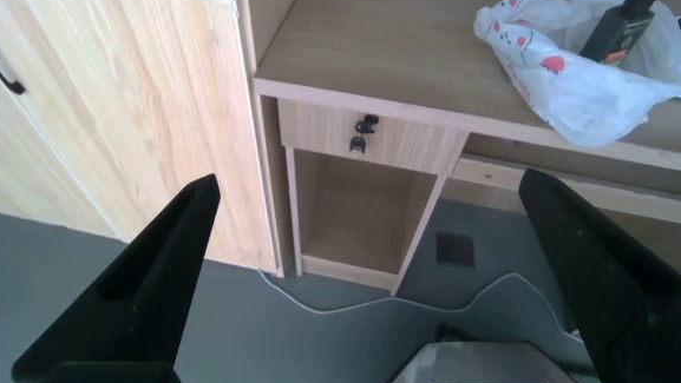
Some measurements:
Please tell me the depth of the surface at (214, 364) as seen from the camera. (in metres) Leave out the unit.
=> 0.928
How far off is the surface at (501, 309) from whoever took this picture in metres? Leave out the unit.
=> 1.062
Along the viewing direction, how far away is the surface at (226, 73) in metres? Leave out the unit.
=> 0.540
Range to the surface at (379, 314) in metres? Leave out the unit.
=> 1.033
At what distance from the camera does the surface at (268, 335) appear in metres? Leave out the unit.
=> 0.981
